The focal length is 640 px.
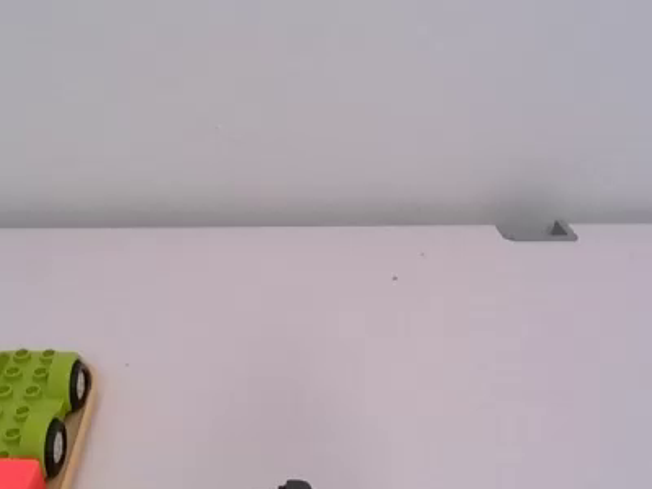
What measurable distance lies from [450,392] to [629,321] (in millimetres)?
162

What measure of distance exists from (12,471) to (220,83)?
359mm

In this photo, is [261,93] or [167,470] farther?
[261,93]

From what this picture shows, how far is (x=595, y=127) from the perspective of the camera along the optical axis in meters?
0.59

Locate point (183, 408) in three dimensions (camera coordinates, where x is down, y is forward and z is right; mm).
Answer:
(96, 363, -84)

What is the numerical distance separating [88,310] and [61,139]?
182 millimetres

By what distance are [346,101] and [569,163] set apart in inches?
8.50

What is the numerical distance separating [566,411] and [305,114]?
0.32m

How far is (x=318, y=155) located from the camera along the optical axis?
0.57 m

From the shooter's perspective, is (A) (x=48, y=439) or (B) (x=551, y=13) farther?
(B) (x=551, y=13)

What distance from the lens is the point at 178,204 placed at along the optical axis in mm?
583

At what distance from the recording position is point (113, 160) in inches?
21.94

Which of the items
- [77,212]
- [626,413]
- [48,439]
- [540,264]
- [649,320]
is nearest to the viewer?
[48,439]

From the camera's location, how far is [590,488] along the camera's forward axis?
13.06 inches

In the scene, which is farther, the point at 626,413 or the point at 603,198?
the point at 603,198

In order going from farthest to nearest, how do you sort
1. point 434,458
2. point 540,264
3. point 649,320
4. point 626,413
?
point 540,264
point 649,320
point 626,413
point 434,458

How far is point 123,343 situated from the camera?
412mm

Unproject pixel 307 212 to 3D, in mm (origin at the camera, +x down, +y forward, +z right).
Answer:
(-29, 600, -19)

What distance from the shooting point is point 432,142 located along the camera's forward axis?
58.1 centimetres

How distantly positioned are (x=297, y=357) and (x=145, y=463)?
0.400 ft

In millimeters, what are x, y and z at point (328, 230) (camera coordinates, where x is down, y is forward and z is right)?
(-11, 562, 1)

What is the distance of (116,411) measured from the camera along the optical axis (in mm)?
356

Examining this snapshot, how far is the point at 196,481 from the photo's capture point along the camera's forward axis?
0.32 m
